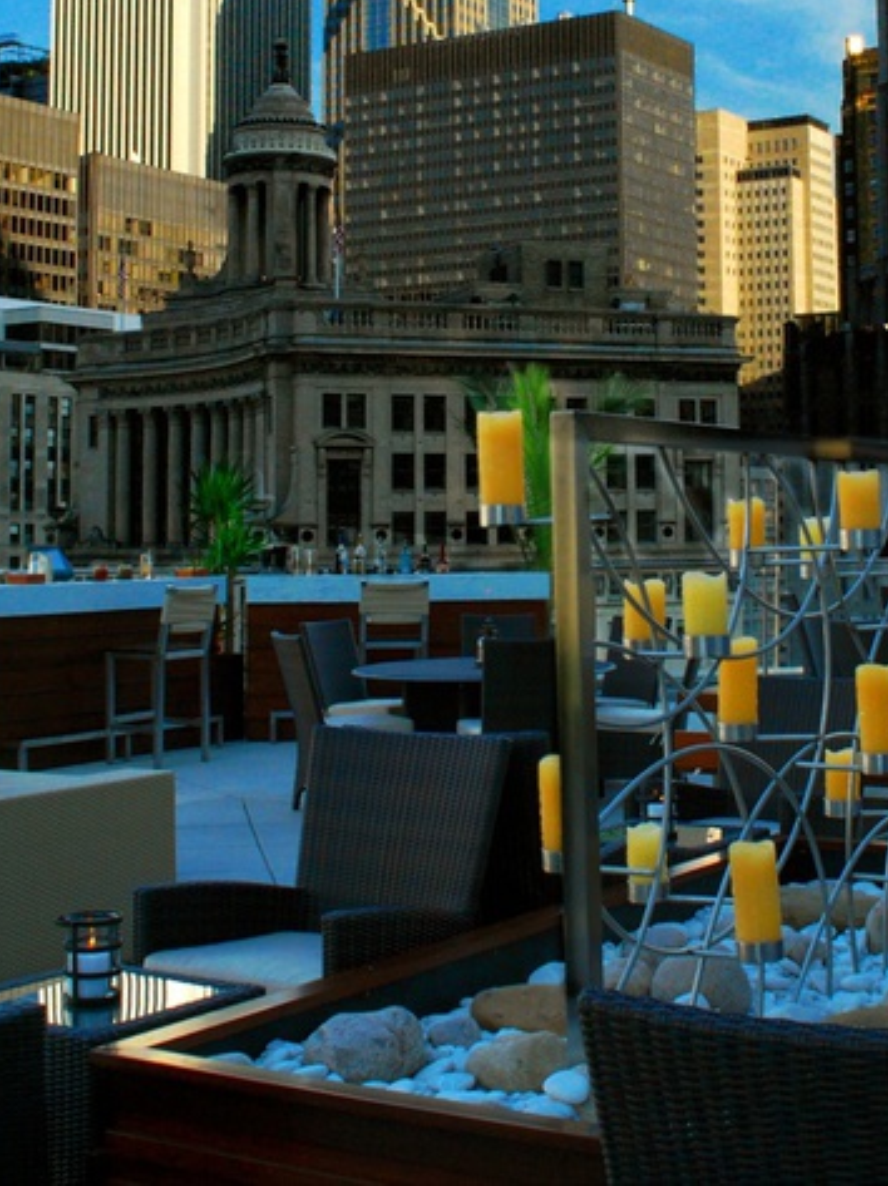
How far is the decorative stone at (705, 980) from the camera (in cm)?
429.7
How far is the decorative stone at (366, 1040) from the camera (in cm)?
400.4
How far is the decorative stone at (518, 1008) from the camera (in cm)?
444.9
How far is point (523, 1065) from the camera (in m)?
3.965
